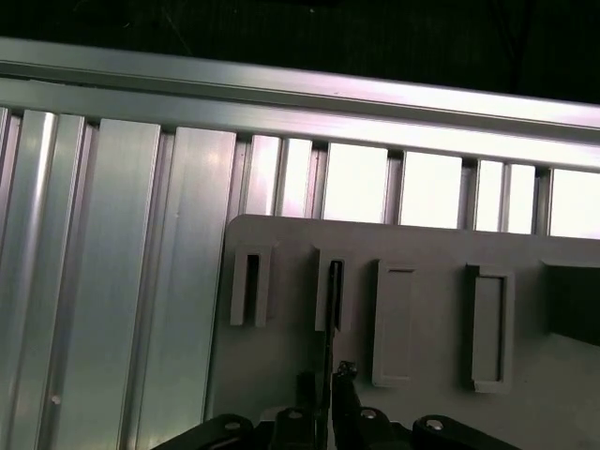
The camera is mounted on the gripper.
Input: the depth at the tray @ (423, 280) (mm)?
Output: 182 millimetres or so.
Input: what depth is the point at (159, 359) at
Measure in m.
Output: That's 0.18 metres.
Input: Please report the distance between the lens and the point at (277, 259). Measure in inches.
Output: The camera is 7 inches from the point at (277, 259).
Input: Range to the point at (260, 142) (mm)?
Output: It's roughly 193 millimetres from the lens.
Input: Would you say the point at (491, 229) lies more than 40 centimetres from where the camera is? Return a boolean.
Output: False
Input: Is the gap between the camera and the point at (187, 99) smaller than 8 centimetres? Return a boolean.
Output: False
